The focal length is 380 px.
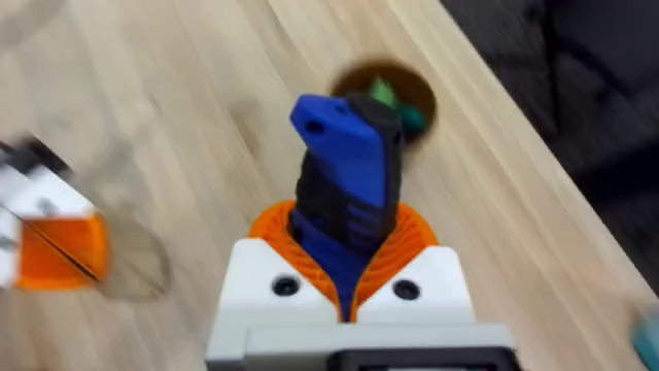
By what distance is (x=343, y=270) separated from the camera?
0.176 metres

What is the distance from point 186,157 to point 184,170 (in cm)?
1.9

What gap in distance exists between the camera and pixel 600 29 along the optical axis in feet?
3.709

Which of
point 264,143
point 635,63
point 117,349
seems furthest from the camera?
point 635,63

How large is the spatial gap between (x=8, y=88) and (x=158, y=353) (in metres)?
0.398

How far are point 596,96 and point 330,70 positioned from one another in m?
1.507

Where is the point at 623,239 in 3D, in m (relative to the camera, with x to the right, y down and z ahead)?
(1.054, 0.217, 1.371)

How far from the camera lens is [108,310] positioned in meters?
0.432

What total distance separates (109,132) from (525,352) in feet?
2.001

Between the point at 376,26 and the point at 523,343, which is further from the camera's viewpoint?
the point at 376,26

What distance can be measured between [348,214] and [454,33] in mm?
541

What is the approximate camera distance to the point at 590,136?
1.516m

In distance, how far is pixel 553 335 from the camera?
0.492 meters

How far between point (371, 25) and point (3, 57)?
1.703 ft

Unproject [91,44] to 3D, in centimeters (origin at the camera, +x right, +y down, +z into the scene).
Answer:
(-34.3, -19.1, 53.0)

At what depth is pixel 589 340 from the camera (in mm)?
496

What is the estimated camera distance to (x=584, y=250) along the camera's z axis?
1.742 ft

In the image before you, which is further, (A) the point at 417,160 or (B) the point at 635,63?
(B) the point at 635,63

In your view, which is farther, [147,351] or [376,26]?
[376,26]

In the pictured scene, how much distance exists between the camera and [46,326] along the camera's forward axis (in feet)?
1.375

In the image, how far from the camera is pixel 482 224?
0.524 metres

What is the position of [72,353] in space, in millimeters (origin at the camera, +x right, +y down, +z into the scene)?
(-288, 192, 415)

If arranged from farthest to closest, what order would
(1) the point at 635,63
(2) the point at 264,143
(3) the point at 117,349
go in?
1. (1) the point at 635,63
2. (2) the point at 264,143
3. (3) the point at 117,349
